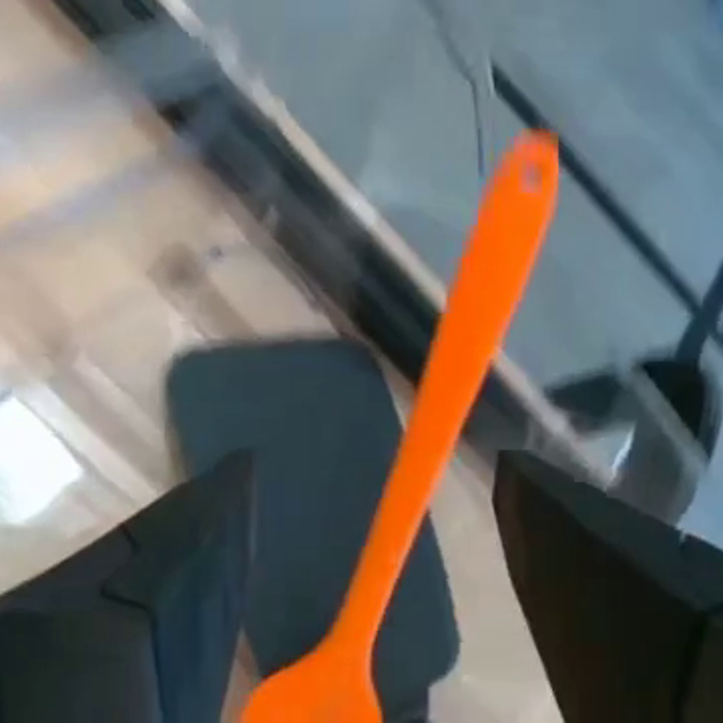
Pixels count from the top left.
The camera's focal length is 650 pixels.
Question: To touch the orange spatula at x=448, y=382 and then the black turner at x=300, y=452, should the gripper travel to the left or right?
Answer: left

Question: Listing them right to left as the camera sees them, which should I name first, the black turner at x=300, y=452 or the orange spatula at x=448, y=382?
Answer: the orange spatula

